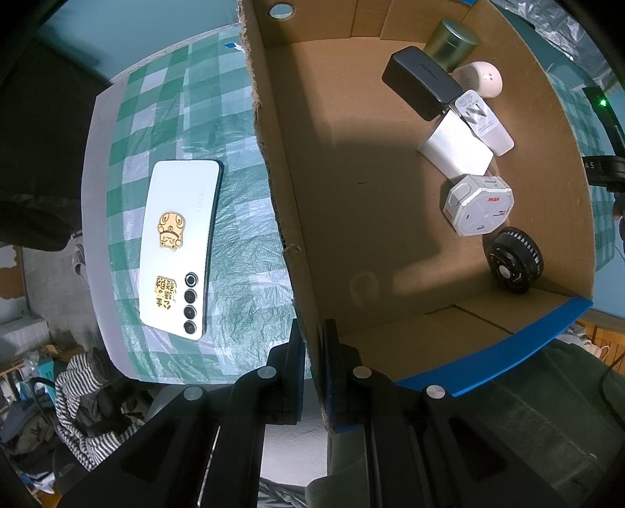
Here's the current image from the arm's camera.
> Distance of the octagonal white box near (478, 205) from camera < 0.1 m? Reply YES or NO.
NO
> Estimate, in the real 3D scene, the distance from the white phone near (177, 246) to the black case near (419, 82). In m, please. Roughly is fine.
0.26
> For this image, is the black case near (419, 82) less than 0.1 m away from the camera? Reply YES or NO.
NO
> How far is the black fan disc near (513, 259) from me, looking through this camera (m)? Roughly is fine.
0.15
> Can you tell how far the white phone near (177, 246) is from the camera (m)? Roughly is fine.
0.19
> Are the camera and the spot at (290, 133) separated by more than 0.14 m? Reply YES or NO.
YES
> How far is it from the black fan disc near (513, 259) over to the white cube near (455, 148) (m)? Roughly is fine.
0.11
> Tell me the distance from the camera to the spot at (482, 351). In m, please. Roughly is fine.
0.11
